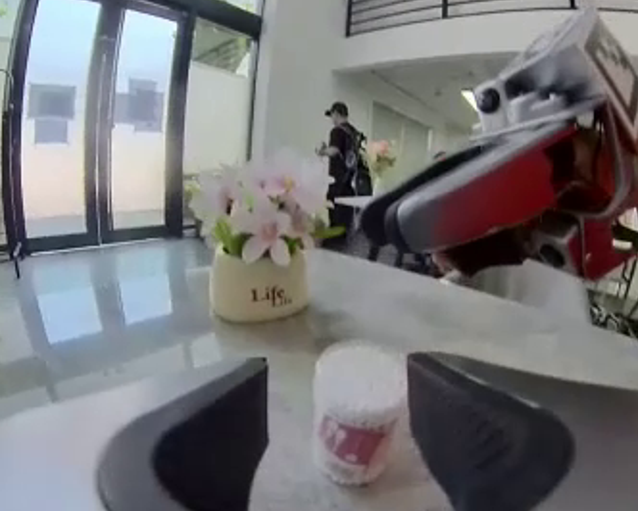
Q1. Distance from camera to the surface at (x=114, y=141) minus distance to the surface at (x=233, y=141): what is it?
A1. That's about -86 centimetres.

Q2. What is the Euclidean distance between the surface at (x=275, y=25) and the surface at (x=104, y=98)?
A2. I'd say 197 centimetres.

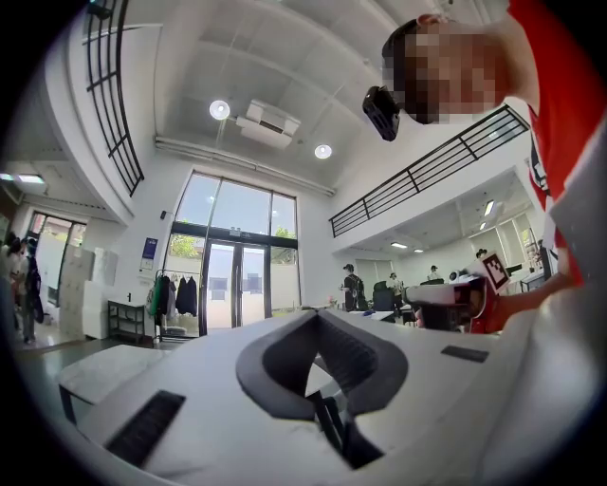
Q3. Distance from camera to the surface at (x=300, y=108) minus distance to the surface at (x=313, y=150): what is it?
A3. That's about -125 centimetres.

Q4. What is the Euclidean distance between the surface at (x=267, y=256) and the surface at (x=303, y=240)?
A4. I'd say 112 centimetres.

